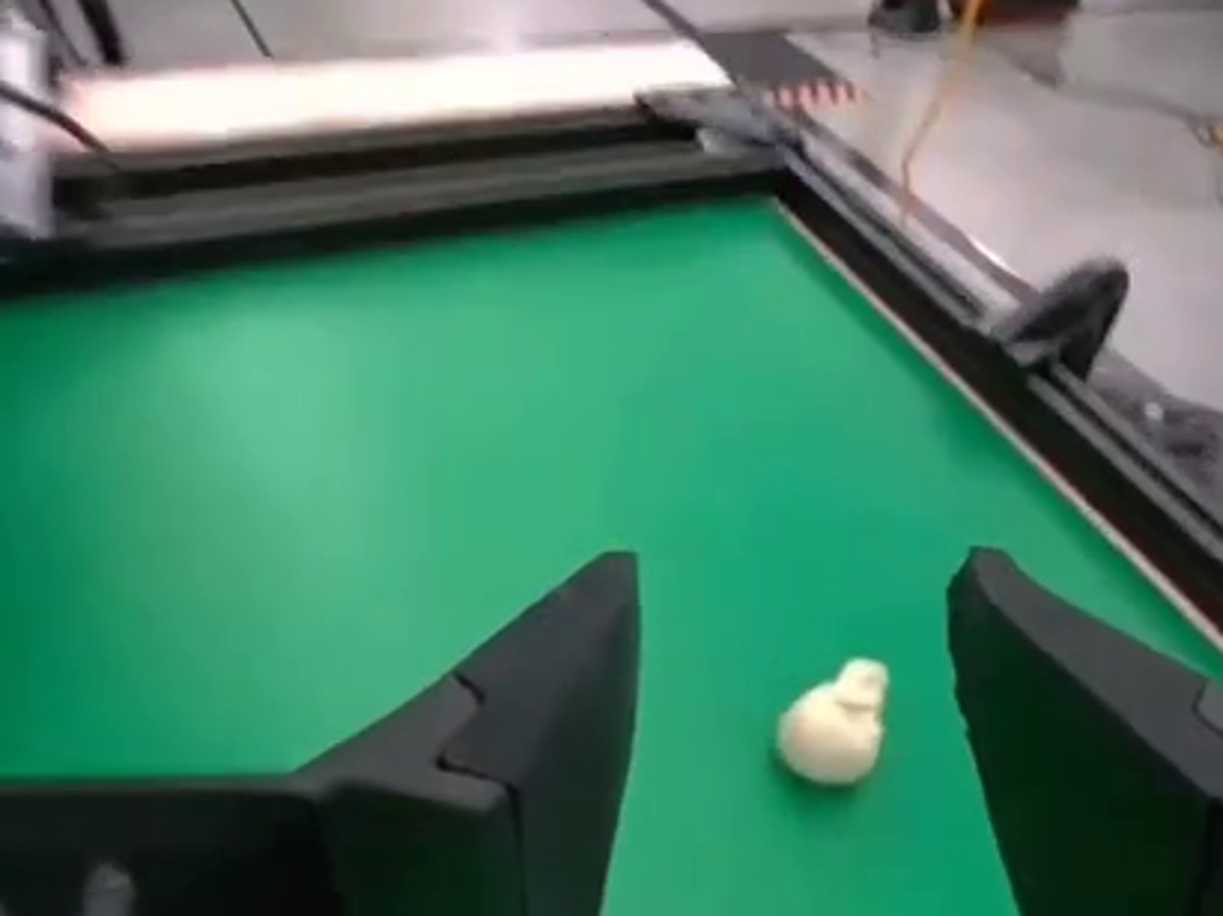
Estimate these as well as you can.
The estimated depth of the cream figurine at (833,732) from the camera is twenty-two centimetres.
